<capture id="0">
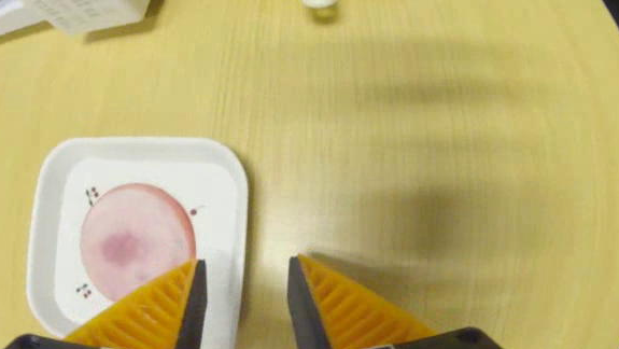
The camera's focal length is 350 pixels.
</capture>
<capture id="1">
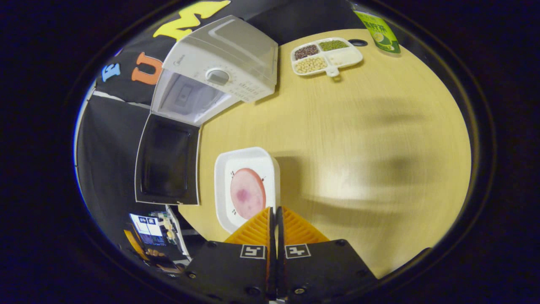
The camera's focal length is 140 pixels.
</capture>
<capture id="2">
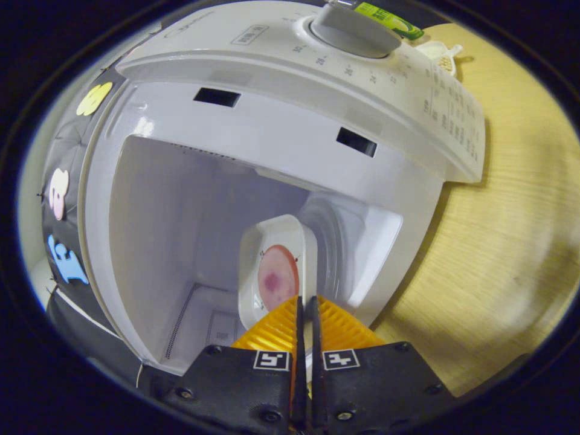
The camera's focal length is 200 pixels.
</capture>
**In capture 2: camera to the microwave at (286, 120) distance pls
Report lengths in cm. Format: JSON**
{"estimate_cm": 8.4}

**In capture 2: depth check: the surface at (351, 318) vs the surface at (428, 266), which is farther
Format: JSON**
{"estimate": "surface at (428, 266)"}

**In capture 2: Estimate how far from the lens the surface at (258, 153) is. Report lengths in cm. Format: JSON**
{"estimate_cm": 8.8}

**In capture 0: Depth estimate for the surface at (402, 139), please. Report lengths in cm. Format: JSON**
{"estimate_cm": 19.0}

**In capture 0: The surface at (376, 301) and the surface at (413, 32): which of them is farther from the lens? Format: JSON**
{"estimate": "surface at (413, 32)"}

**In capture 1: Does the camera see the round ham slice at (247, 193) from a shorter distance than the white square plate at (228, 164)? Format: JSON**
{"estimate": true}

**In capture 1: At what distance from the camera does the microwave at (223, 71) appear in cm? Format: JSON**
{"estimate_cm": 18.4}

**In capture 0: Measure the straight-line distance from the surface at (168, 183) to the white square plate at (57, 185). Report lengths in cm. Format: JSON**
{"estimate_cm": 8.7}

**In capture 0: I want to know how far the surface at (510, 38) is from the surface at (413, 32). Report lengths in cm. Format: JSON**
{"estimate_cm": 7.5}

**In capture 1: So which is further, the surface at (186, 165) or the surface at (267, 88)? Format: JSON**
{"estimate": "surface at (186, 165)"}

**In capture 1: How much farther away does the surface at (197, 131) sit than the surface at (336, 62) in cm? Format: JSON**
{"estimate_cm": 32.4}

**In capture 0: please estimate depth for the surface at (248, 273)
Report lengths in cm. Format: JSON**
{"estimate_cm": 18.2}

